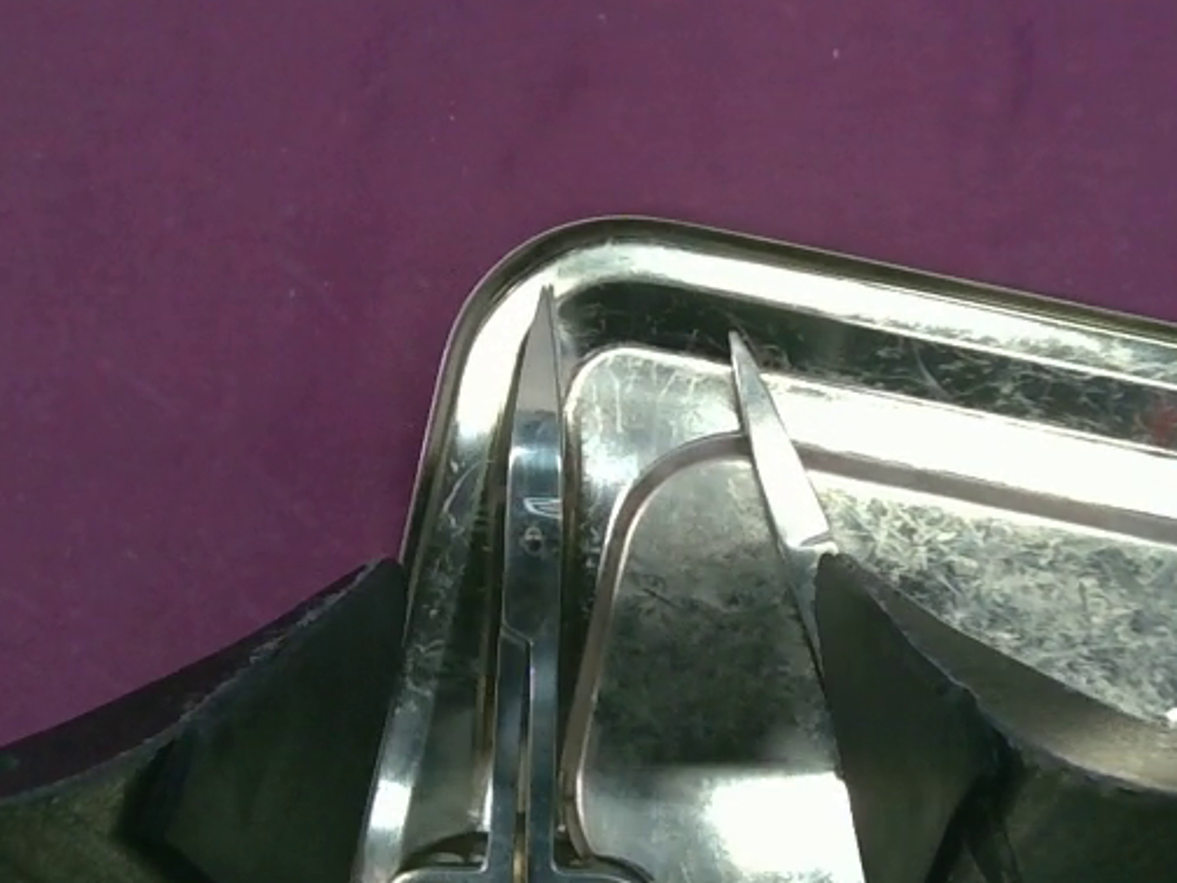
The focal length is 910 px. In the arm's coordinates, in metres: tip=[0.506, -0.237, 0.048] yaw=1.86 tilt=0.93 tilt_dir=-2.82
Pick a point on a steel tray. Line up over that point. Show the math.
Steel tray: at (1059, 470)
Spot straight below the gripper: (622, 560)
Error right in the image ≈ 0.085 m
Error up in the image ≈ 0.018 m
Image right, in the arm's axes = (cos(yaw), sin(yaw)) = (cos(1.86), sin(1.86)) = (-0.285, 0.958)
Image up, in the arm's axes = (-sin(yaw), cos(yaw)) = (-0.958, -0.285)
Move = error right × image right + error up × image up = 0.085 × (-0.285, 0.958) + 0.018 × (-0.958, -0.285) = (-0.041, 0.076) m
Goal = tip + move = (0.506, -0.237) + (-0.041, 0.076) = (0.465, -0.161) m
Distance to move = √((-0.041)² + 0.076²) = 0.086 m
Lined up already (within 0.02 m)? 0.086 ≥ 0.02, so no
